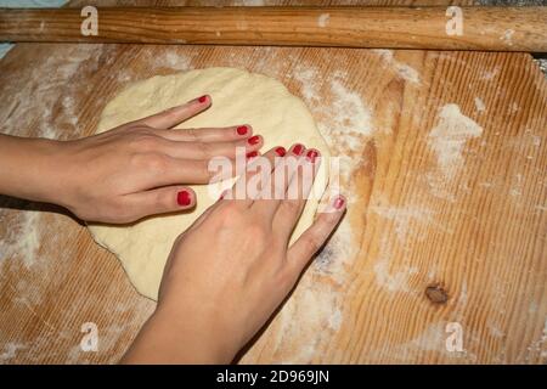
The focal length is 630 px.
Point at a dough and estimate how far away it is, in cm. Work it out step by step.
Position in the image: (223, 112)
Edges: (113, 253), (269, 78)
Size in the image = sqrt((269 - 113)^2 + (253 - 78)^2) = 234 px
True size: about 25.0 cm
Depth = focal length * true size / size in the image = 630 * 25.0 / 234 = 67.3 cm
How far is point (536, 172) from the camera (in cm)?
62.1
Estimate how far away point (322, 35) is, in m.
0.684
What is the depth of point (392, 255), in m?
0.612
